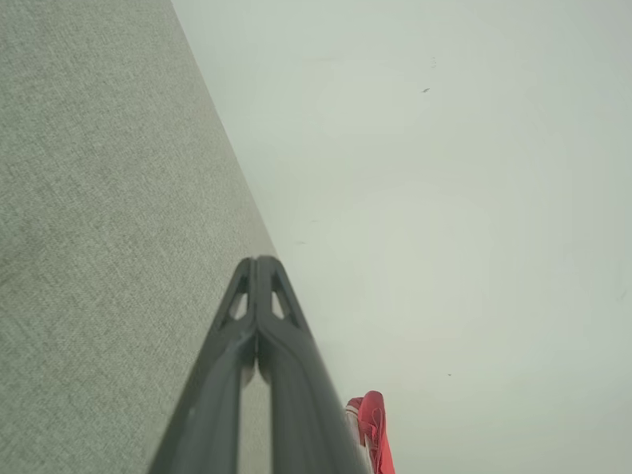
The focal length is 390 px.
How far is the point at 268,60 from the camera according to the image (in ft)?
1.826

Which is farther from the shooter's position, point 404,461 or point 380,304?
point 404,461

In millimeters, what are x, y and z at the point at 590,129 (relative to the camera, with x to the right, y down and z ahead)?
(349, -137, 553)

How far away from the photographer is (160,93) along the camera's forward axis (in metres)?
0.360

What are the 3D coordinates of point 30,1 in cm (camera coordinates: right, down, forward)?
(-16.4, -13.8, 20.3)

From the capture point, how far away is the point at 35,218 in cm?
16.5

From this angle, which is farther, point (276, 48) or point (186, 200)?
point (276, 48)

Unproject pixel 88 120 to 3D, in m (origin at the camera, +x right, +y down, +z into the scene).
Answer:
(-0.142, -0.074, 0.227)

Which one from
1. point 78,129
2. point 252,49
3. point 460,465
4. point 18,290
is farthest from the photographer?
point 460,465

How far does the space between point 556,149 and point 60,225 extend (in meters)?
0.607

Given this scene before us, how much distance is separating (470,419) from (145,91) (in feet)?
2.876

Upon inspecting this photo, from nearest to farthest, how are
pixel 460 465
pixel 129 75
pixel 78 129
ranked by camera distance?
pixel 78 129 < pixel 129 75 < pixel 460 465

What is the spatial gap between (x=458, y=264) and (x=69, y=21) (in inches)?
25.42

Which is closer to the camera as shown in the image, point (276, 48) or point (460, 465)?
point (276, 48)

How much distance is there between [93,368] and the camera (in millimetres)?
176

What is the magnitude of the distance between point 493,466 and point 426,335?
1.152 feet

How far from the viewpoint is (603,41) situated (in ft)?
1.645

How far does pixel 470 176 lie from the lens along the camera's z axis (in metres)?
0.643

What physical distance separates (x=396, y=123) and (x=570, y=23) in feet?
0.726

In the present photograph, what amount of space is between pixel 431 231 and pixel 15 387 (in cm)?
63.0

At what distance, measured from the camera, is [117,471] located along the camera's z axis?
6.82 inches

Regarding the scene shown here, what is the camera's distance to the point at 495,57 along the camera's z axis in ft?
1.750

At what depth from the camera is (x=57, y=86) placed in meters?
0.206
